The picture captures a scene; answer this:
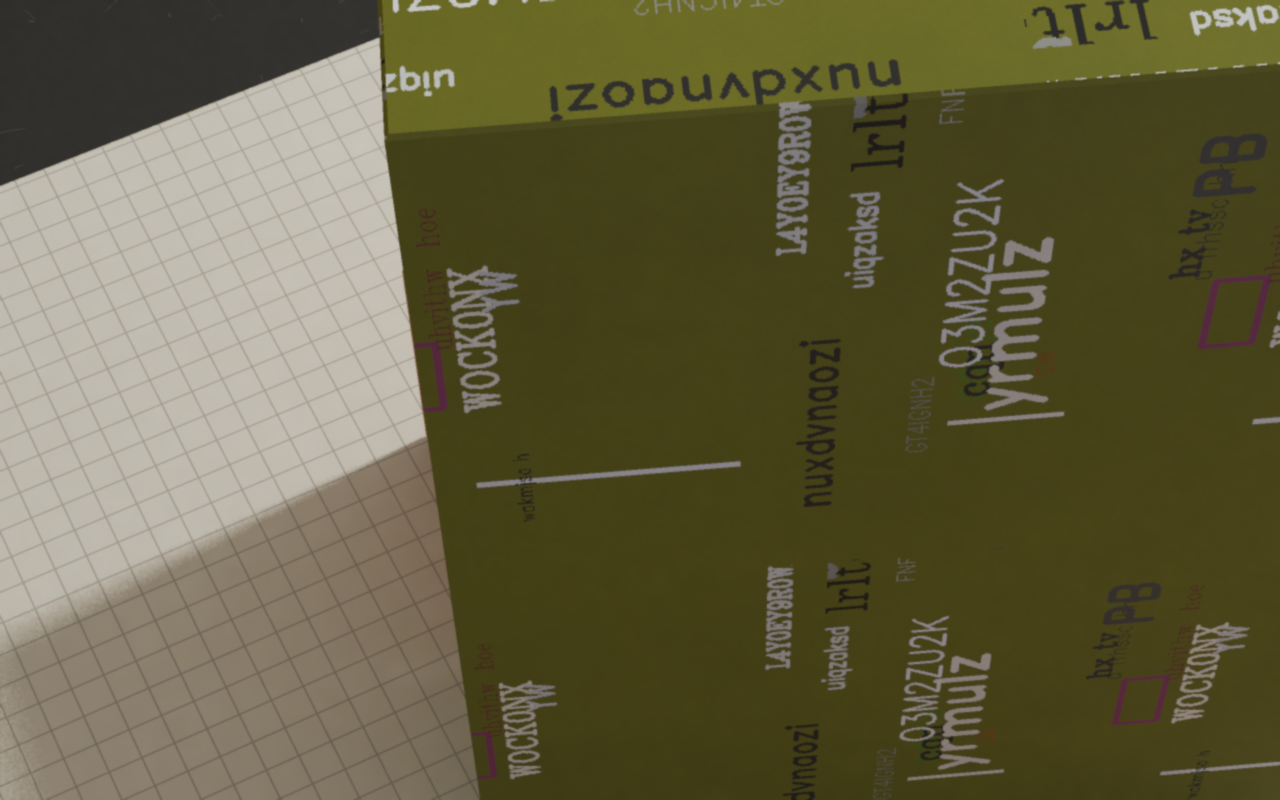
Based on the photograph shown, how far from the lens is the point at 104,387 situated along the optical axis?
79.7 centimetres

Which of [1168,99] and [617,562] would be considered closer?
[1168,99]

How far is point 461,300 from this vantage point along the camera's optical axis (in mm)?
521

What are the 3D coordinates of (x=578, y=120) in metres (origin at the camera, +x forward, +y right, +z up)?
(0.485, -0.010, 0.044)

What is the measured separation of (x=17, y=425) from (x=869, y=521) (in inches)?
11.22

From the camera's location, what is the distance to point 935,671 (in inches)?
25.41

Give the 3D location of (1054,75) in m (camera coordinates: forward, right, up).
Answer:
(0.487, 0.066, 0.051)

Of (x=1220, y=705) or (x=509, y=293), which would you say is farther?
(x=1220, y=705)

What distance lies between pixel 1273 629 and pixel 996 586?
2.61 inches

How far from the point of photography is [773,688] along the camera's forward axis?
64.6 centimetres

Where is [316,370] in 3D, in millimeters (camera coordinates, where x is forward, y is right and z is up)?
(798, -84, 8)

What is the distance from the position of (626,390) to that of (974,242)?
7.0cm

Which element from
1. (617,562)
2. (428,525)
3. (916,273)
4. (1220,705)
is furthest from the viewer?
(428,525)

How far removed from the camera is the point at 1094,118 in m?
0.494

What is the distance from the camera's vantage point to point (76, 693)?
2.452ft

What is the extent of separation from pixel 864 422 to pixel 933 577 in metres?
0.061

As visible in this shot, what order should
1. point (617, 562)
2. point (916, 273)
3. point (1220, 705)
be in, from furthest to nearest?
point (1220, 705), point (617, 562), point (916, 273)

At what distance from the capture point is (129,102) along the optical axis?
177.7 centimetres

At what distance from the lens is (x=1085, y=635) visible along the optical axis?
25.11 inches

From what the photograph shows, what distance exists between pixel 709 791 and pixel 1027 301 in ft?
0.617

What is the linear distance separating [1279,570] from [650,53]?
0.665ft

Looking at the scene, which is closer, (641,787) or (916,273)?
(916,273)

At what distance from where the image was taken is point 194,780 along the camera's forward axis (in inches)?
28.89
